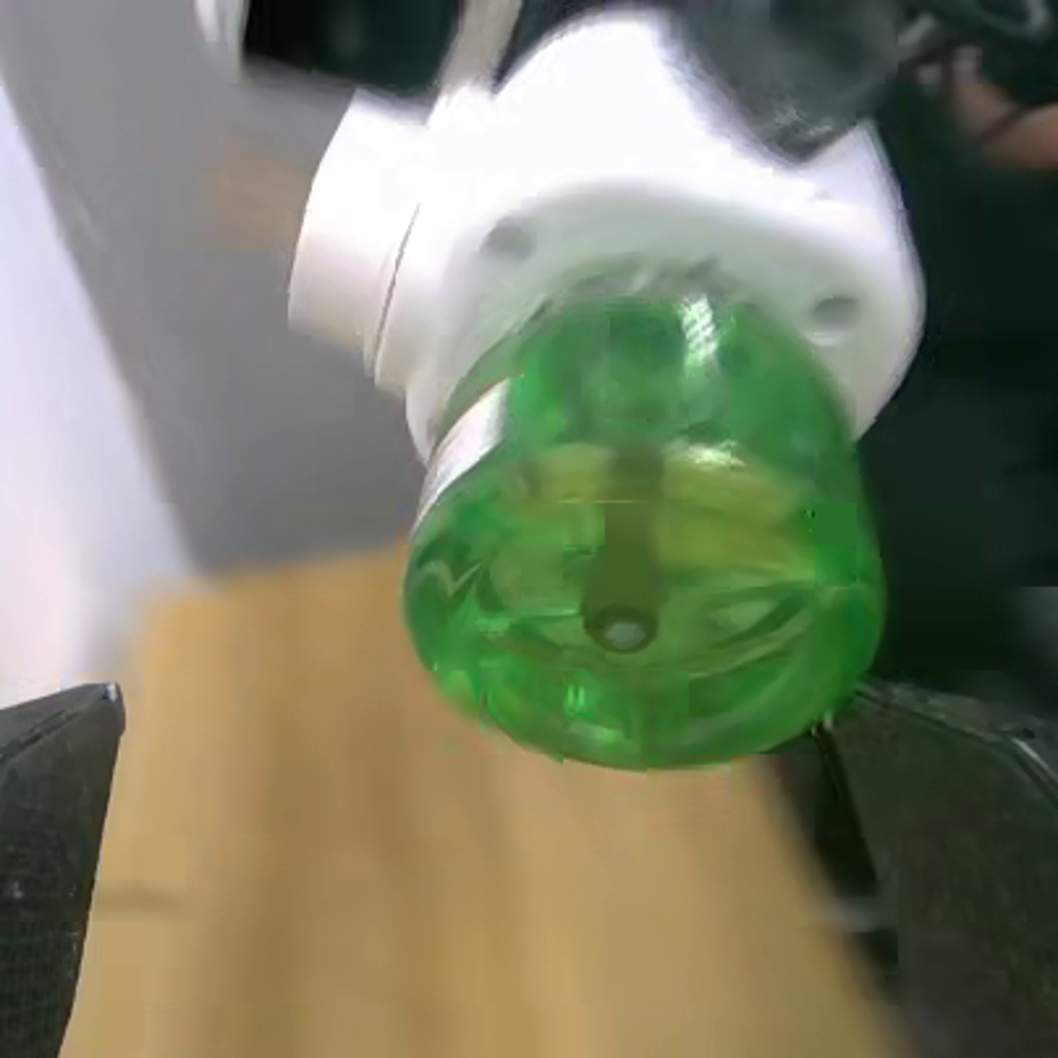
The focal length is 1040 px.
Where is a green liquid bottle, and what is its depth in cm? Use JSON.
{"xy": [648, 582], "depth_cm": 9.0}
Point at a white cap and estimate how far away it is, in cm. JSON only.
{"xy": [362, 202], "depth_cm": 11.1}
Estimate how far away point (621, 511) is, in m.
0.087
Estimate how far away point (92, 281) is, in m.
0.714
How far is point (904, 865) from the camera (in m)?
0.085
